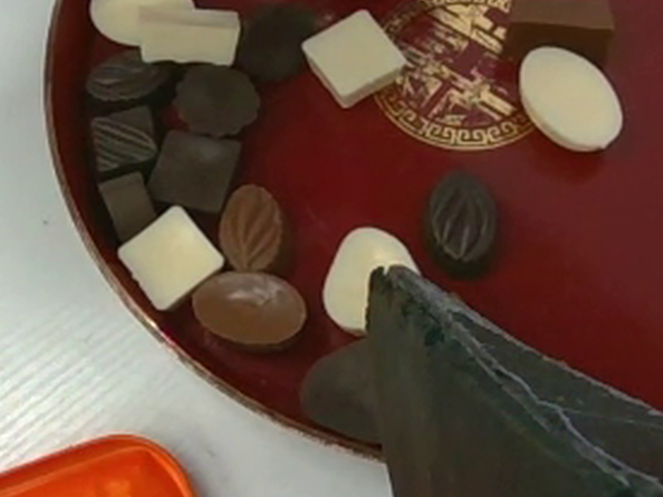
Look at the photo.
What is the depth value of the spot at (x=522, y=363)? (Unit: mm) 109 millimeters.
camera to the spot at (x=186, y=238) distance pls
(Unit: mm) 345 millimeters.
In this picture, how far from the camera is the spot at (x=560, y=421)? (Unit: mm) 94 millimeters.
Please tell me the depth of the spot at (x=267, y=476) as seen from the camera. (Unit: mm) 336 millimeters.
